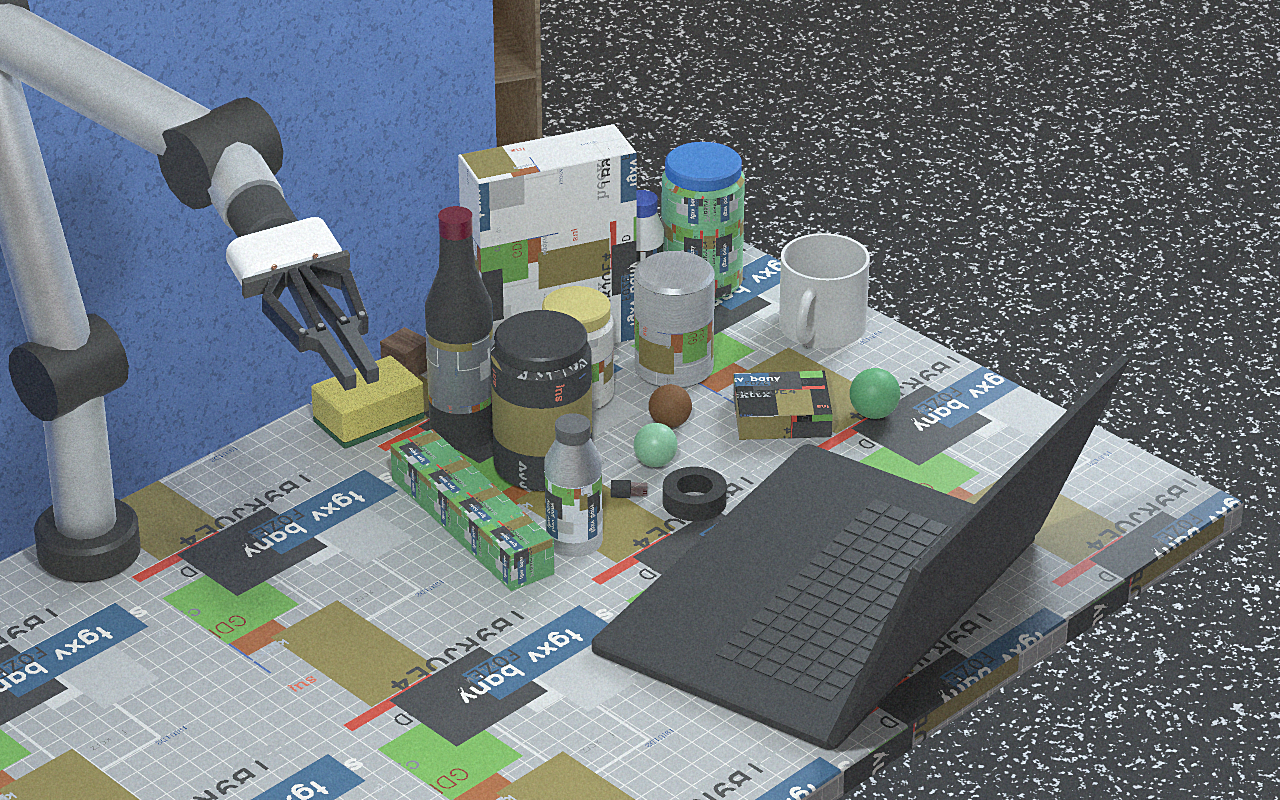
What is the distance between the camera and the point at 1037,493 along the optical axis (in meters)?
2.904

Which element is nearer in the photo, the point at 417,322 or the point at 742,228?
the point at 742,228

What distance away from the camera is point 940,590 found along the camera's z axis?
9.121 ft

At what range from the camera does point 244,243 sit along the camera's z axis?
2.673m

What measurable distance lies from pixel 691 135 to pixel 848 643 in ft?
7.944

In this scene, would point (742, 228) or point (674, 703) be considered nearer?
point (674, 703)

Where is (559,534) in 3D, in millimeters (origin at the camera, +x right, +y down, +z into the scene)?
(-70, 116, 3013)

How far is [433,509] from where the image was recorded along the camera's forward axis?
3.063 metres

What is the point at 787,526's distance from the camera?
304.0 centimetres

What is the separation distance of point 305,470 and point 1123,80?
2550mm

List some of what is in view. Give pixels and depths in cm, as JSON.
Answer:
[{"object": "bottle", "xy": [573, 488], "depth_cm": 298.2}, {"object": "cube", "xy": [406, 350], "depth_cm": 323.3}]

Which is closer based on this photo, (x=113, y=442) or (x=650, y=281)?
(x=650, y=281)

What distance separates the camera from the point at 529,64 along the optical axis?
4934mm

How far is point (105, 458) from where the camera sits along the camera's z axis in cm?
295.9

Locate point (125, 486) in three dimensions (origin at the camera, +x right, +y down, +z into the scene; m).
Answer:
(-0.520, 0.087, 3.520)

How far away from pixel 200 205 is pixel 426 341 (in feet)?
1.341

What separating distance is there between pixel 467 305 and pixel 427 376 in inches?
3.92

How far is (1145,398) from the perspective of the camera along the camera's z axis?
15.298 feet
